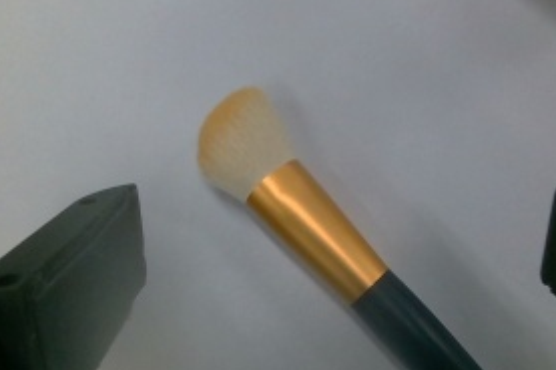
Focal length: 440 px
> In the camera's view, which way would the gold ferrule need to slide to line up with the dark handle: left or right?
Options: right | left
right
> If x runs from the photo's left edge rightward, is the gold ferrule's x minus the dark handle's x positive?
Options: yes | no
no
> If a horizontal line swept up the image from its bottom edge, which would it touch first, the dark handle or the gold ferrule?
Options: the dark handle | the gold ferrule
the dark handle
